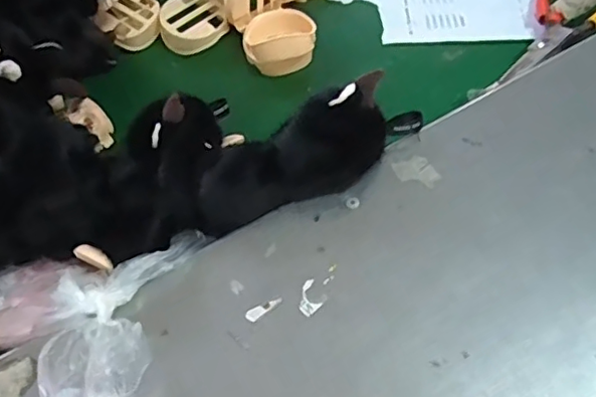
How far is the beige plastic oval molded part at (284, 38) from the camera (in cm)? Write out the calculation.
Edges: (242, 40), (316, 40)
Physical span ≈ 6.1 cm
Apparent span = 316 - 242 = 74 px
Focal length ≈ 590 px
Depth = focal length · physical span / apparent span = 590 · 6.1 / 74 = 48.6 cm
